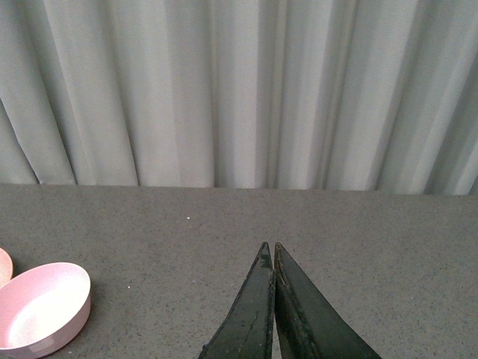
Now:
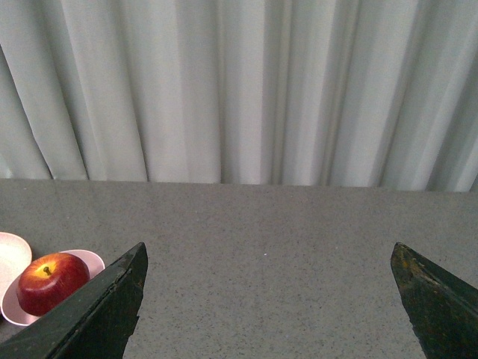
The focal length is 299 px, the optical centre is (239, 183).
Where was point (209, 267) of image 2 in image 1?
[201, 278]
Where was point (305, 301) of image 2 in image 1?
hidden
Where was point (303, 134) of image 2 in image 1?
[299, 136]
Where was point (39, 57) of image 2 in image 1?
[20, 56]
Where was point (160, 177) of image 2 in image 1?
[152, 181]
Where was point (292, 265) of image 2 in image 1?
hidden
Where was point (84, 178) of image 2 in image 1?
[71, 182]
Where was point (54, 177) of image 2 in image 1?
[40, 182]
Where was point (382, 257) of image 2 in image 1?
[381, 266]
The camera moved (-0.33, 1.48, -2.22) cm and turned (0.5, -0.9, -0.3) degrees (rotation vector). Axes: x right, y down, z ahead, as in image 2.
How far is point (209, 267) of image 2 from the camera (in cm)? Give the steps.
In image 1: (201, 278)
Lens distortion: small
Without the rotation = (201, 278) rotated by (-0.5, 0.9, 0.3) degrees = (205, 281)
Parallax in y = 281 - 267 = 14 px
Pixels from centre = 281 - 183 = 98 px
Depth = (focal length × move down - pixels from centre × move ahead) / parallax = (299 × 1.48 - 98 × (-2.22)) / 14 = (442.52 - (-217.56)) / 14 = 660.08 / 14 = 47.1 cm
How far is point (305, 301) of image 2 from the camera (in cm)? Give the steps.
In image 1: hidden, so can't triangulate
Estimated depth ≈ 41.9 cm
